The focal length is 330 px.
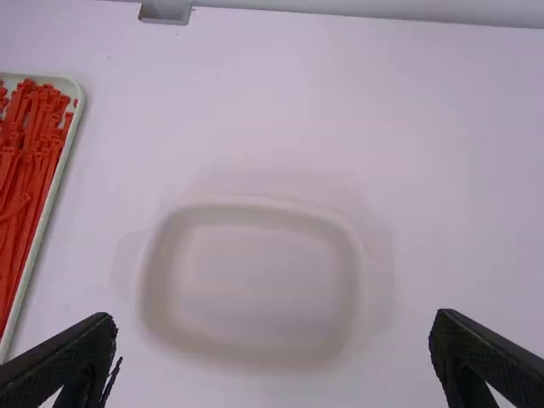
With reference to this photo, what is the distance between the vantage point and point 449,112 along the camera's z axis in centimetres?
36.5

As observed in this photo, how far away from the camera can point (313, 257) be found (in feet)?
1.04

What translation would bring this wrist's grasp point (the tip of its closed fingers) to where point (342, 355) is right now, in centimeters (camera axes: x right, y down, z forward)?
(5.3, 8.1, 16.5)

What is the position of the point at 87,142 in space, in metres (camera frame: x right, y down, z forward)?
(-0.205, -0.072, 0.364)

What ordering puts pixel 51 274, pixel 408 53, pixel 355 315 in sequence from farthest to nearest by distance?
pixel 408 53, pixel 51 274, pixel 355 315

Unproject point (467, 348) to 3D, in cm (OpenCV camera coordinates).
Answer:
(4.6, 3.3, 7.8)

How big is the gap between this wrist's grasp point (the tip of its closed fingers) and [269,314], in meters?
0.22

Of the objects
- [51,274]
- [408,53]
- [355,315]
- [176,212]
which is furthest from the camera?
[408,53]

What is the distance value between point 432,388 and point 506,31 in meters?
0.41

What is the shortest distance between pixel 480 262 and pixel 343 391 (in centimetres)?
17.7

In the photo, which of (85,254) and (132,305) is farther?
(85,254)

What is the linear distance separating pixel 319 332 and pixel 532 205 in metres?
0.25

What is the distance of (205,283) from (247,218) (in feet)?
0.24

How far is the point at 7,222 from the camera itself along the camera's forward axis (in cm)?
33.0

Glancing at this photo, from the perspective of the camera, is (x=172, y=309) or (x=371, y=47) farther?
(x=371, y=47)

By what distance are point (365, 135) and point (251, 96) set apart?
0.14 m

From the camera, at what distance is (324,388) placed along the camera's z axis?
288 mm

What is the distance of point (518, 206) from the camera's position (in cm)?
33.2

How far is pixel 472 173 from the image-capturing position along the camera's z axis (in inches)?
13.52

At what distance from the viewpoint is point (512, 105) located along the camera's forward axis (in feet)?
1.20

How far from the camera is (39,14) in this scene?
419mm

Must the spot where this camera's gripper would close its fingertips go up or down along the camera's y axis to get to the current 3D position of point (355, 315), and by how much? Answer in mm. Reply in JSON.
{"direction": "down", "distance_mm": 52}

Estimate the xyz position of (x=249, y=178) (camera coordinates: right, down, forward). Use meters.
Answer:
(-0.025, -0.030, 0.348)

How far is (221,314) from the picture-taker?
306mm

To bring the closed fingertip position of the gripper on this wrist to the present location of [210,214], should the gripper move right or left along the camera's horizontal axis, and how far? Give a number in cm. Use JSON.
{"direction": "left", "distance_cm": 5.9}

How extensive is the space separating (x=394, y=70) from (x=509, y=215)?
199 mm
